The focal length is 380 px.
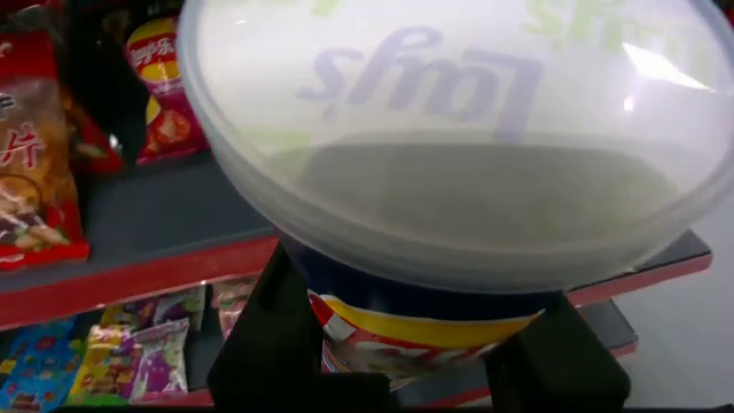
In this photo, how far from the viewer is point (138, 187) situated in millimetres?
470

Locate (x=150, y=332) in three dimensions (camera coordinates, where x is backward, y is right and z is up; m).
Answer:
(-0.733, -0.421, -0.233)

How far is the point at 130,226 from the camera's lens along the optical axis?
42.8cm

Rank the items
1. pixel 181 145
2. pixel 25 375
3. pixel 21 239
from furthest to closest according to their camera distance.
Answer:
1. pixel 25 375
2. pixel 181 145
3. pixel 21 239

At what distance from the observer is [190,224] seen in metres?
0.42

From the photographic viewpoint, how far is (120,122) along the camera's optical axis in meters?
0.53

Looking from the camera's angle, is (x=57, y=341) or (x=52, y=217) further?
(x=57, y=341)

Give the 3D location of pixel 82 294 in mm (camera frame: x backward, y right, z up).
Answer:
(-393, -298, -85)

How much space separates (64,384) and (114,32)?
0.63 m

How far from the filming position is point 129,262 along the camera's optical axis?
39.5 cm

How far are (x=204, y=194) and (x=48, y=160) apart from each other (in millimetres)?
163

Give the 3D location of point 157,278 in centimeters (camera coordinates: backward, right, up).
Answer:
(-39.6, -22.0, -6.9)

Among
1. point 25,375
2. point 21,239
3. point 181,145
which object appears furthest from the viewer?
point 25,375

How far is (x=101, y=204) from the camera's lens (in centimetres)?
45.4

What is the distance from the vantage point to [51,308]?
1.290 feet

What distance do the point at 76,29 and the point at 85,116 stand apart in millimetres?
112

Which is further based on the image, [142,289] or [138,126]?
[138,126]

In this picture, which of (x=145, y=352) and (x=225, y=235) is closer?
(x=225, y=235)

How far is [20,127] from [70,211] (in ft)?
0.33

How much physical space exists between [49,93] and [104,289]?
0.24m

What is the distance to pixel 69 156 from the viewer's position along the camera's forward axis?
1.455 feet

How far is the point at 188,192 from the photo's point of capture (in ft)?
1.50

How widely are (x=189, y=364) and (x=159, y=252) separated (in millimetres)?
429
